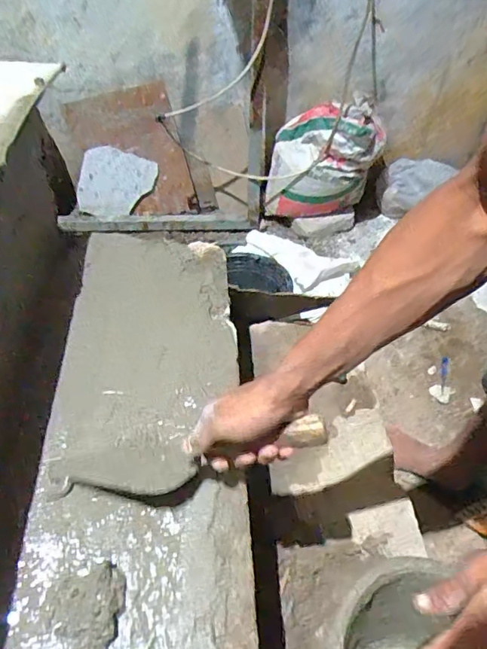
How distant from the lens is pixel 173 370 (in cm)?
66.2

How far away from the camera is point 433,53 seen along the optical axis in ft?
4.698

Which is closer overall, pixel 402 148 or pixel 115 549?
pixel 115 549

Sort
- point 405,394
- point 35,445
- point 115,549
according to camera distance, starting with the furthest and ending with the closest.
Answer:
point 405,394
point 35,445
point 115,549

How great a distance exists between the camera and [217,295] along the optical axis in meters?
0.775

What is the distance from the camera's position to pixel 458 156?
1.682 meters

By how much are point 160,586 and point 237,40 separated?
1.504 metres

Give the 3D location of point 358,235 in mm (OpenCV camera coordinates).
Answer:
(395, -307, 1642)

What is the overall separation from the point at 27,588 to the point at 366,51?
1490mm

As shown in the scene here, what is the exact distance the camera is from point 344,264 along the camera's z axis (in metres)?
1.482

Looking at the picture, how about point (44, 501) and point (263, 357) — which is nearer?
point (44, 501)

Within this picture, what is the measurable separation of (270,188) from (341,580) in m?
1.156

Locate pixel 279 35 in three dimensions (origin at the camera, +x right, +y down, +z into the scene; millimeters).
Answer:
(96, -775, 1279)

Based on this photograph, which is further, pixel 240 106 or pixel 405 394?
pixel 240 106

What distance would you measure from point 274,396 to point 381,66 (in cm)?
133.2

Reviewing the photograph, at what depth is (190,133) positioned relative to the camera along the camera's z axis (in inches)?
58.36

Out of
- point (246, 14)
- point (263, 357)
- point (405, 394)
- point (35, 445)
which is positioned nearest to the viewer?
point (35, 445)

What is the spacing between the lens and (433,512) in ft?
3.485

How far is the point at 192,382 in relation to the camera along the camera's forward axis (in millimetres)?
648

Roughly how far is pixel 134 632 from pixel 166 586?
0.156ft

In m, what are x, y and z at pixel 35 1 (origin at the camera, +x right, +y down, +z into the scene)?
(-0.546, -0.852, 1.258)

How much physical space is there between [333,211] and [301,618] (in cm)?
123.8

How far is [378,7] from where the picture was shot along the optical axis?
1.310 meters
